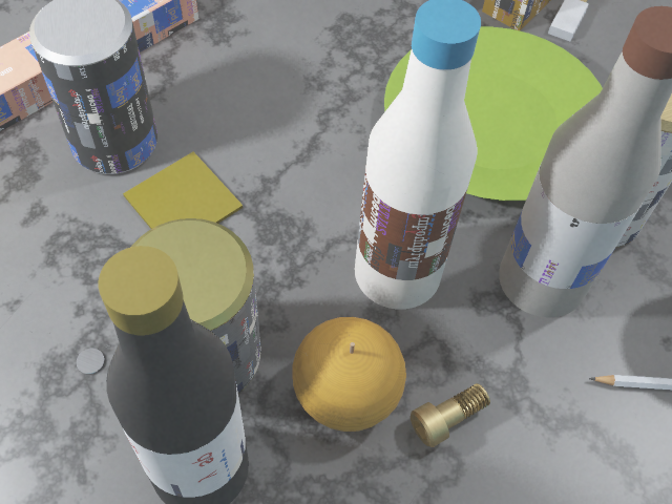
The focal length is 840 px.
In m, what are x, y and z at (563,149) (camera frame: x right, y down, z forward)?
(0.122, -0.055, 0.460)

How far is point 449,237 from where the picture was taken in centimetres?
51.7

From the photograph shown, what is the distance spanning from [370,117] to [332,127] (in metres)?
0.031

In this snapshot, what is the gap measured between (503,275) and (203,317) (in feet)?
0.750

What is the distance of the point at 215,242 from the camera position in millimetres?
466

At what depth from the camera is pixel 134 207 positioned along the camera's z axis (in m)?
0.604

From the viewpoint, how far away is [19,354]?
0.545m

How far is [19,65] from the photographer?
0.629 m

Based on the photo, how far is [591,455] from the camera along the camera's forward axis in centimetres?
52.6

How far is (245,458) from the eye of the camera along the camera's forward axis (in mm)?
486

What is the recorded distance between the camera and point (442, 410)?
1.693 ft

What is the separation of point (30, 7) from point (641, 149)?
521 mm

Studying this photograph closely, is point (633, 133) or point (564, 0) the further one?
point (564, 0)

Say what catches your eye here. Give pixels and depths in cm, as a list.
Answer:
- bottle (171,383): 35.7 cm
- plug (568,19): 71.0 cm
- bolt (447,414): 51.5 cm

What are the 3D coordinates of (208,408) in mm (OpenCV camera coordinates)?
(-58, 71, 379)

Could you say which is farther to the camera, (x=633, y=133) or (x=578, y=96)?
(x=578, y=96)

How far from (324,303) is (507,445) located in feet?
0.487
